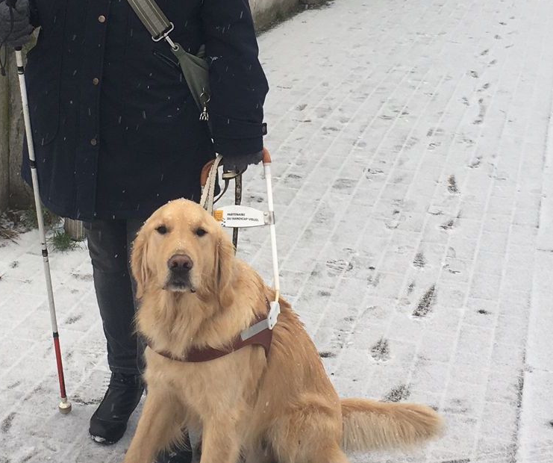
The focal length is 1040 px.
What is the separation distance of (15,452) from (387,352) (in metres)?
1.48

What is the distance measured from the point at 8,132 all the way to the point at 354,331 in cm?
205

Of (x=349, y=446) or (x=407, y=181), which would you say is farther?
(x=407, y=181)

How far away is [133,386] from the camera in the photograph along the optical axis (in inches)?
138

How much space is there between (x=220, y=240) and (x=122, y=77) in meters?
0.65

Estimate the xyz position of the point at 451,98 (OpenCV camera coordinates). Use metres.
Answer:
(1.35, -1.03, 7.91)

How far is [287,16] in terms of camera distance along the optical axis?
10873mm

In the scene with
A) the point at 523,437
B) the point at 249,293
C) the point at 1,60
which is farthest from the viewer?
the point at 1,60

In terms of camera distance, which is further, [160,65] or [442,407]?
[442,407]

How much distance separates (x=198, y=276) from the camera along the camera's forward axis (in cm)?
267

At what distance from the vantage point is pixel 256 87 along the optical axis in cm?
310

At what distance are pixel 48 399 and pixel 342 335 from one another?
3.96 ft

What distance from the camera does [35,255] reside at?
4.91 m

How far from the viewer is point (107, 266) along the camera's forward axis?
133 inches

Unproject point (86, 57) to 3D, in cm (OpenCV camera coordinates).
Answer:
(-56, -51, 305)

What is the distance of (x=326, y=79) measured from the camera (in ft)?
27.4

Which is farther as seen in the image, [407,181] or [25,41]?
[407,181]

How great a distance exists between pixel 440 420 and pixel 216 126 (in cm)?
118

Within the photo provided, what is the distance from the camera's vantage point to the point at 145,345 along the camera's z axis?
127 inches

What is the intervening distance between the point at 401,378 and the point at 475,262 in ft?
4.09

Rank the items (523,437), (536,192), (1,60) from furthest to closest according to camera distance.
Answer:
(536,192) → (1,60) → (523,437)

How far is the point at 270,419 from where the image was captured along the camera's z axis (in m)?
3.08

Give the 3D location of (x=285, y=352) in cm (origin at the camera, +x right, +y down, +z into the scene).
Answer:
(3, 35, 307)
